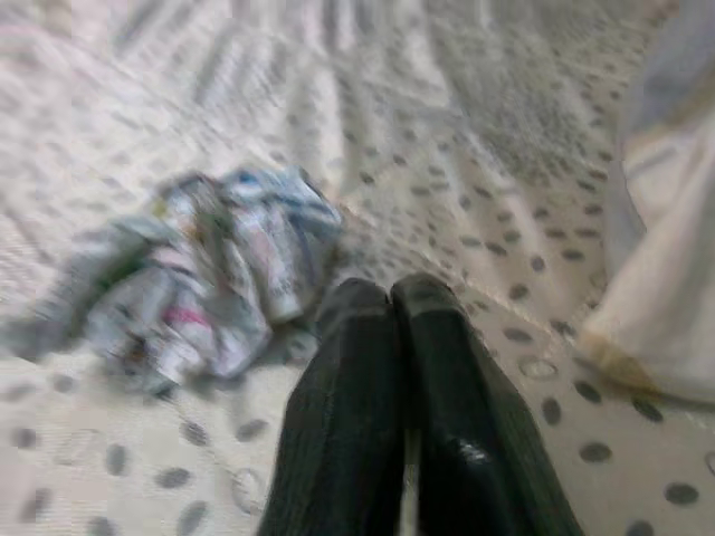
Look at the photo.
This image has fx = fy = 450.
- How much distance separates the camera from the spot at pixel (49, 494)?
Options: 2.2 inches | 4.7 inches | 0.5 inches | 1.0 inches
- 4.7 inches
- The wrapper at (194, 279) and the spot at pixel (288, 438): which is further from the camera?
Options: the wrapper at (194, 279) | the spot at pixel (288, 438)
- the wrapper at (194, 279)
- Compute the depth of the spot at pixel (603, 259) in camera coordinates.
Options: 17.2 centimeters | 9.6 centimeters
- 17.2 centimeters
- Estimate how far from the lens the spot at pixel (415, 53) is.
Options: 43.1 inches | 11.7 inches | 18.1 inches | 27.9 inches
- 11.7 inches
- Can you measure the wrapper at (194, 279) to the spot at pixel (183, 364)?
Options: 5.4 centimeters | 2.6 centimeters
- 2.6 centimeters
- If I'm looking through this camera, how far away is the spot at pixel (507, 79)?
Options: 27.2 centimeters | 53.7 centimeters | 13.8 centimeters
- 27.2 centimeters
